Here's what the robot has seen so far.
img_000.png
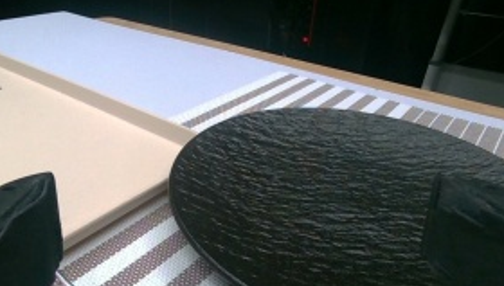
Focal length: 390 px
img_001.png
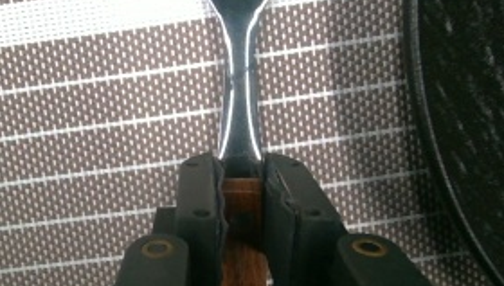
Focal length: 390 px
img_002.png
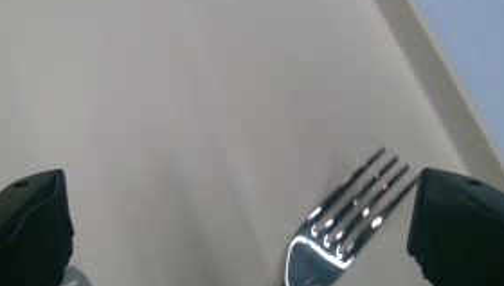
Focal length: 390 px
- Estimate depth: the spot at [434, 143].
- 0.182 m
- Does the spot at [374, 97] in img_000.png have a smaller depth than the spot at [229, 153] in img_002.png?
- no
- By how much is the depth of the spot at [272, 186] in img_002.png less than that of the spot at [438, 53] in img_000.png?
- 1.405 m
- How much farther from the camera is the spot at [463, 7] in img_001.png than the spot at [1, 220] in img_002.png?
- 0.033 m
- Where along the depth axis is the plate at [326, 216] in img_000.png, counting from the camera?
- 0.219 m
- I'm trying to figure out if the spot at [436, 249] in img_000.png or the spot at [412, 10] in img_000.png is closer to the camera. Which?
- the spot at [436, 249] in img_000.png
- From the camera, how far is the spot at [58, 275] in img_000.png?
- 0.172 m
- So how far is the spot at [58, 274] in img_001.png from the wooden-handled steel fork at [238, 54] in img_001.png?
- 0.083 m
